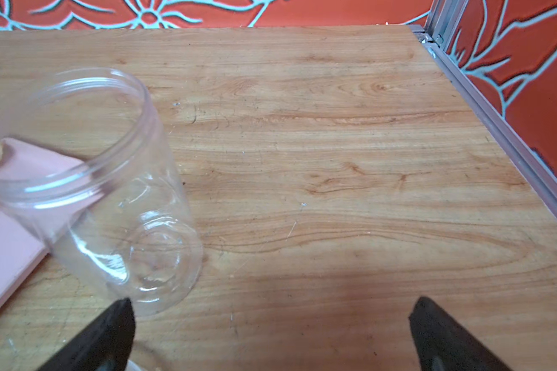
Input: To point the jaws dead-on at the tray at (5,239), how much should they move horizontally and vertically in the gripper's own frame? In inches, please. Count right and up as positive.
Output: (-7.4, -2.1)
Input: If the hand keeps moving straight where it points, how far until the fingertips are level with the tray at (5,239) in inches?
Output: 3.5
